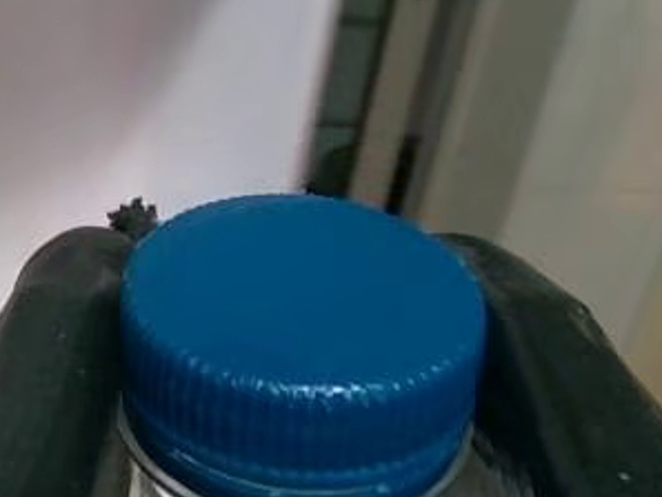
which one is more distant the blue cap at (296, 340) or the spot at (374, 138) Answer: The spot at (374, 138).
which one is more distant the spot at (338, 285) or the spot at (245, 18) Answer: The spot at (245, 18).
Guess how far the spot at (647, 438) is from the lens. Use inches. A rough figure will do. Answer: About 3 inches.
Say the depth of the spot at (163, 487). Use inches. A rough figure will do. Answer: About 3 inches.
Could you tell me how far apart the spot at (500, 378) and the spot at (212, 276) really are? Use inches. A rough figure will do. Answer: About 1 inch.
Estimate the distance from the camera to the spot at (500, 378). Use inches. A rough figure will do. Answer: About 3 inches.
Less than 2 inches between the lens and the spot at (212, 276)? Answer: Nope.
